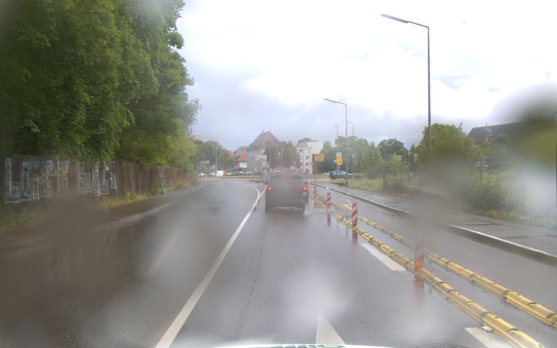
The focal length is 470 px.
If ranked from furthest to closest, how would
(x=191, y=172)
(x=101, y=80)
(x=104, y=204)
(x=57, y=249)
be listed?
(x=191, y=172)
(x=104, y=204)
(x=101, y=80)
(x=57, y=249)

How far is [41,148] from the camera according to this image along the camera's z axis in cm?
1593

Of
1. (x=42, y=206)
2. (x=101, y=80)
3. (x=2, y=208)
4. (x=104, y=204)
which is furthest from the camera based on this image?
(x=104, y=204)

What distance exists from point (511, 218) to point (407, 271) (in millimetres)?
8651

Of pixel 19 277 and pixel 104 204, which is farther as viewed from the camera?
pixel 104 204

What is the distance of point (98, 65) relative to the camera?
10.7m

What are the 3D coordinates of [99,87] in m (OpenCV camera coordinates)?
(-4.92, -2.14, 12.57)

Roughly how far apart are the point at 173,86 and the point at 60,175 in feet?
19.8

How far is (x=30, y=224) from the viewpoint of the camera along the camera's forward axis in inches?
510

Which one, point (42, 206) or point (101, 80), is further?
point (42, 206)

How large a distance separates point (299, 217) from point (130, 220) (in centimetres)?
627

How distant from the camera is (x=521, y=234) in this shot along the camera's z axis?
11985 millimetres

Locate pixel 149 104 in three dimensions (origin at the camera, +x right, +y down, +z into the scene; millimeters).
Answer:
(-6291, -2989, 22102)

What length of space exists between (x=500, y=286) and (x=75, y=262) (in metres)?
15.7

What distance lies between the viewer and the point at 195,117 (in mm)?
21488

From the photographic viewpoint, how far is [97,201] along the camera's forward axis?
65.5 ft

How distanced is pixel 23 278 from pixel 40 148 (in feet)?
17.5

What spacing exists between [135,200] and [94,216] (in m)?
8.09

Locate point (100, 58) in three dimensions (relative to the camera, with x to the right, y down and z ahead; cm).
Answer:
(-392, -230, 1006)

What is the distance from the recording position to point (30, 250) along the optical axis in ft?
31.3

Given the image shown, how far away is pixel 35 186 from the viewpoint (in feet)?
48.8

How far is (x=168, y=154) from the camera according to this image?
27967mm

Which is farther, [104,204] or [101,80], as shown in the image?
[104,204]
